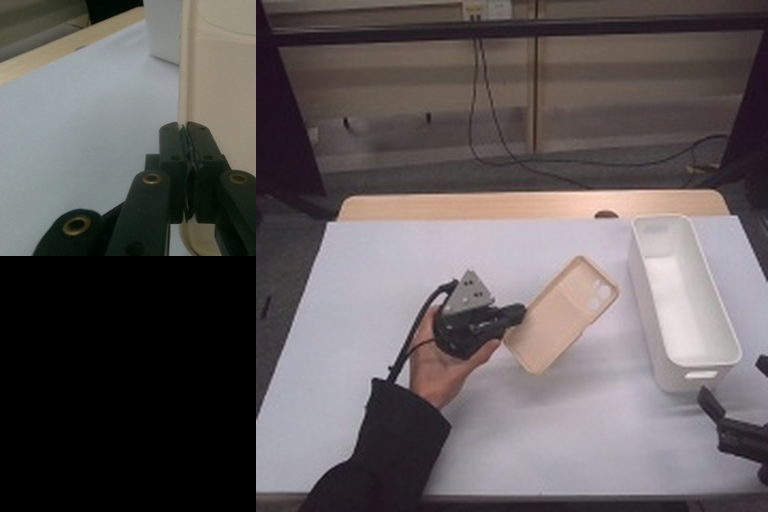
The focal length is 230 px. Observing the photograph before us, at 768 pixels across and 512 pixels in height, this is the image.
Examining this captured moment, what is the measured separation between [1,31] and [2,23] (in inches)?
1.77

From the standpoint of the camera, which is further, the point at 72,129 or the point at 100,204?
the point at 72,129

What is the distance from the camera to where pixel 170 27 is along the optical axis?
287mm

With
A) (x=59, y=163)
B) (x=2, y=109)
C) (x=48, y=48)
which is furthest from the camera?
(x=48, y=48)

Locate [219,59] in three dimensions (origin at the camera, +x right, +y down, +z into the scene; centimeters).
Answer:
(4.7, -3.6, 11.5)

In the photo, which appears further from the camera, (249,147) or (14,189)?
(14,189)

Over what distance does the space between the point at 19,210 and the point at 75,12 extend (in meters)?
1.675

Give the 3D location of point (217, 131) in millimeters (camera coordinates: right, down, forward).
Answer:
(43, 2, 105)

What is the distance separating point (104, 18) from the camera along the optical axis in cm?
130.1

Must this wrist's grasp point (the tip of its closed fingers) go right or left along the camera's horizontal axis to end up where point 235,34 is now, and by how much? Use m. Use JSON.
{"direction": "right", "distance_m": 0.032}

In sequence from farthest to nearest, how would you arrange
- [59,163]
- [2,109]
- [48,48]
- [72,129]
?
1. [48,48]
2. [2,109]
3. [72,129]
4. [59,163]

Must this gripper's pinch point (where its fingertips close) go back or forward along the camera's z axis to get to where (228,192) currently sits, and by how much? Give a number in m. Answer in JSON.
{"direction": "back", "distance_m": 0.059}

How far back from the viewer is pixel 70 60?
35.6 centimetres

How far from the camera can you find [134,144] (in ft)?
0.757

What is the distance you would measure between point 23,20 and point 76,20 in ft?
1.183

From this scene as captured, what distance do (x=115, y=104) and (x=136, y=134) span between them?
56 millimetres

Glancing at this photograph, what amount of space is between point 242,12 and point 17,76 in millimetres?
334

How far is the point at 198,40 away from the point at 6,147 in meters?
0.207

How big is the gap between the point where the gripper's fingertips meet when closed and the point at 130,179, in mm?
101

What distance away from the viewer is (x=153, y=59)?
34.3 cm

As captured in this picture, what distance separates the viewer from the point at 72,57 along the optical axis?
0.359 metres

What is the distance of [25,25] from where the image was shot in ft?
4.665

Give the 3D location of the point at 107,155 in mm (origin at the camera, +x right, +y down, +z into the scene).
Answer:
(-19, 26, 224)

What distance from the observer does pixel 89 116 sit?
26.4 cm

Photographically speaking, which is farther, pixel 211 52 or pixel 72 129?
pixel 72 129

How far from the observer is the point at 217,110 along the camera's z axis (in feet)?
0.355

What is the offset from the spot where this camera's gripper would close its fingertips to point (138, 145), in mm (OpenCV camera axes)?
(-15, 10, 118)
